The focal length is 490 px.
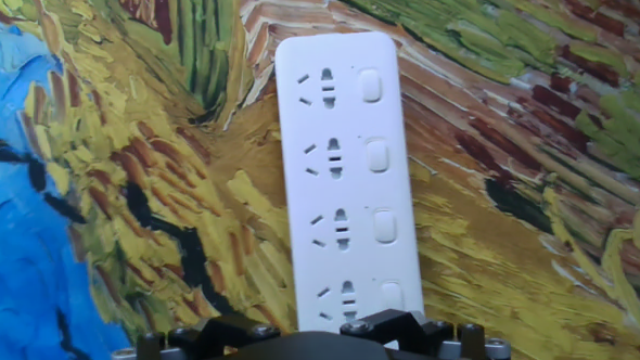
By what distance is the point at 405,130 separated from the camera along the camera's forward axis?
0.32 m

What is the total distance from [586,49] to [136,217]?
0.32 meters

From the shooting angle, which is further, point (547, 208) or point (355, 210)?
point (547, 208)

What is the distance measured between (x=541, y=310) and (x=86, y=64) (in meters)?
0.33

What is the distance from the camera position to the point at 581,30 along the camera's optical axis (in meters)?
0.33

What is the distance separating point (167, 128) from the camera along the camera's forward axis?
0.31 metres

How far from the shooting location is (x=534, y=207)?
0.32 meters

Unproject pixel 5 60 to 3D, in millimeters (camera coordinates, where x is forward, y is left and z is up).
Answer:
(304, 195, 74)

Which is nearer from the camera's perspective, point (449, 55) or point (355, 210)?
point (355, 210)

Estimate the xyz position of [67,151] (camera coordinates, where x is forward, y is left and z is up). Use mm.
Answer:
(304, 156, 18)

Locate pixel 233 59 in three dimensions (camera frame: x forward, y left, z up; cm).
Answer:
(31.4, 5.5, 7.8)

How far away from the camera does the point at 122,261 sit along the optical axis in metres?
0.30

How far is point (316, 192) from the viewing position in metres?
0.28

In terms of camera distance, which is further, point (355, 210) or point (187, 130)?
point (187, 130)

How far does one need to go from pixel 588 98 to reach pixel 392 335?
26.2 centimetres

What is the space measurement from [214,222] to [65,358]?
0.12m

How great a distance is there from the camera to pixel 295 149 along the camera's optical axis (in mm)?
287

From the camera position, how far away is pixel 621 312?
1.066 ft

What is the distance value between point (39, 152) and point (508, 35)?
31.0 cm

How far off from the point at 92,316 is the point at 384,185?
194 millimetres

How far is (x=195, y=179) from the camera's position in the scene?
0.31 metres
